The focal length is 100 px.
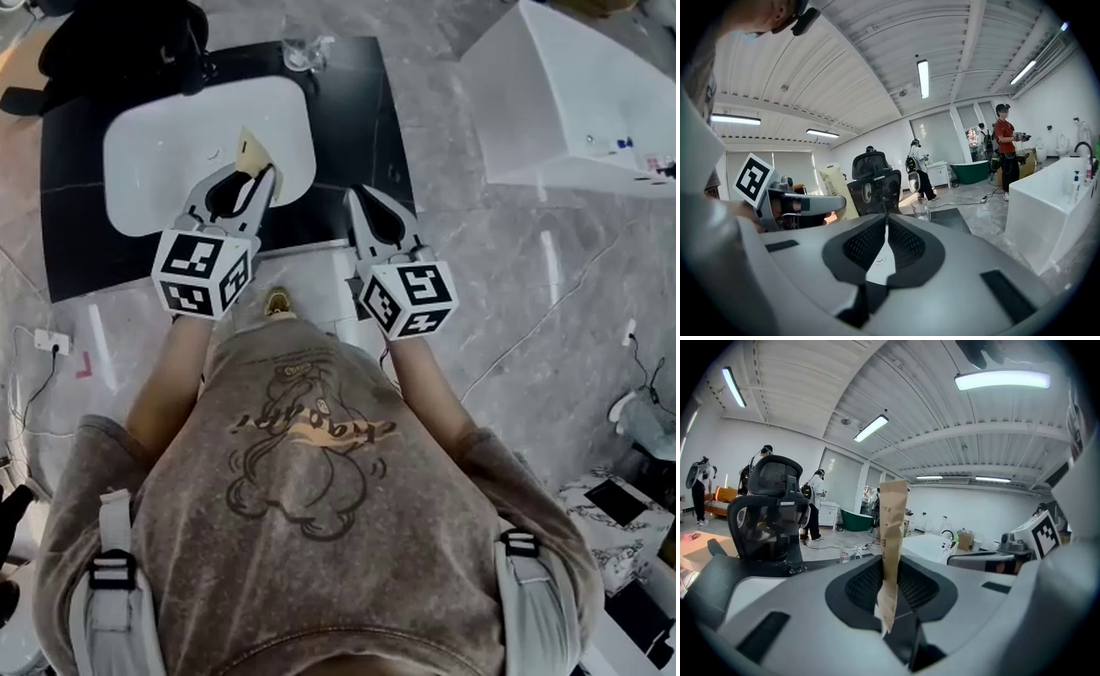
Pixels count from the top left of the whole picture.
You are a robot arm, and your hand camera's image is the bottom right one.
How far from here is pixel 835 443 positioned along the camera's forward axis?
2663mm

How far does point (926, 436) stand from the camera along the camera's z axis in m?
1.929

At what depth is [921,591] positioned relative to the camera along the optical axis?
0.219ft

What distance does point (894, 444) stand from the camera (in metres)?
2.662

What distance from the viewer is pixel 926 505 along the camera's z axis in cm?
488.5

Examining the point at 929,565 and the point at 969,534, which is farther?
the point at 969,534

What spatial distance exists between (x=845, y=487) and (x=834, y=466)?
80.9cm

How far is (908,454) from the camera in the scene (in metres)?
3.033

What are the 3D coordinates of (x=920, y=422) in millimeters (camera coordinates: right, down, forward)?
(630, -1786, 1644)

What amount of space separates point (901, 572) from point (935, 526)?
4.988 m

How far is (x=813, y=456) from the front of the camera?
2.376 m

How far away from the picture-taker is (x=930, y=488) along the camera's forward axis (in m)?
4.791

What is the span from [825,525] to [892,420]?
134.13 inches

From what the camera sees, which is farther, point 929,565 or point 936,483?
point 936,483

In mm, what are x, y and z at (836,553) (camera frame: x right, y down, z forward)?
(-1009, 866, 1625)

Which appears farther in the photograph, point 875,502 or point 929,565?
point 875,502

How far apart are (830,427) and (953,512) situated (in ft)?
17.968
